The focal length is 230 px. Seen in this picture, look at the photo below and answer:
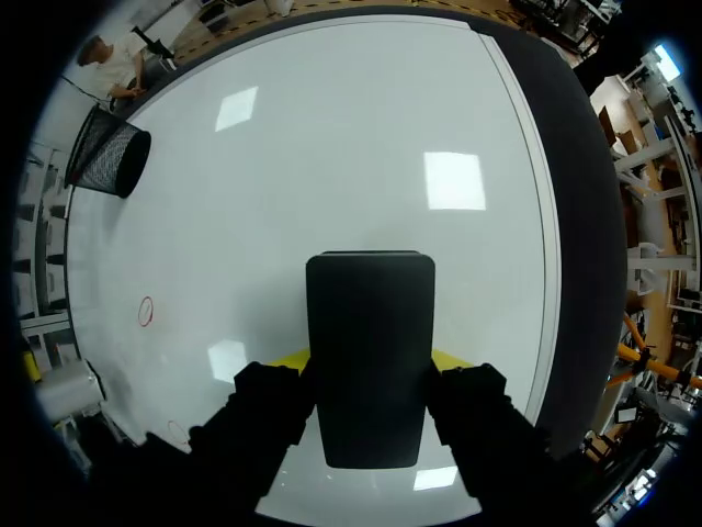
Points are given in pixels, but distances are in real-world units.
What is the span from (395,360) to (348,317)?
2.5 centimetres

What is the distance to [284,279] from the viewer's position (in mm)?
132

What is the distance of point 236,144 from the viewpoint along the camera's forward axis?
134mm

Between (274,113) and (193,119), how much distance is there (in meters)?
0.10

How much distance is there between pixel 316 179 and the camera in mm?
130

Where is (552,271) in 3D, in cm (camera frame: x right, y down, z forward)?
(12.9, 0.5, 12.1)

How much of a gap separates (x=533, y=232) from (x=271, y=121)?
0.20 m

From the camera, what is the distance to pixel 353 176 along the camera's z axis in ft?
0.42

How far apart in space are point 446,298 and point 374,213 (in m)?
0.06

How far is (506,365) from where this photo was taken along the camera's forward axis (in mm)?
124

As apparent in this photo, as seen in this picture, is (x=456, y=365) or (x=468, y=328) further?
(x=468, y=328)

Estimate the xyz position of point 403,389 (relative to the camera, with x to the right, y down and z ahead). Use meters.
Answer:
(0.015, 0.050, 0.083)

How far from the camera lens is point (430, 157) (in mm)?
126

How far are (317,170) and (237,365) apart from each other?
0.14m

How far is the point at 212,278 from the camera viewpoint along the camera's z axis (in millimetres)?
135

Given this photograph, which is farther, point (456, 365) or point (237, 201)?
point (237, 201)

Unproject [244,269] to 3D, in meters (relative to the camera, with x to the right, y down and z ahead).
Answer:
(-0.078, 0.003, 0.134)

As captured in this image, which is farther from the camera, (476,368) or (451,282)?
(451,282)

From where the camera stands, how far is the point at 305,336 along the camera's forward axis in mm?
131

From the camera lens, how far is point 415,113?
4.96 inches

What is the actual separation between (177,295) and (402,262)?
0.575 feet
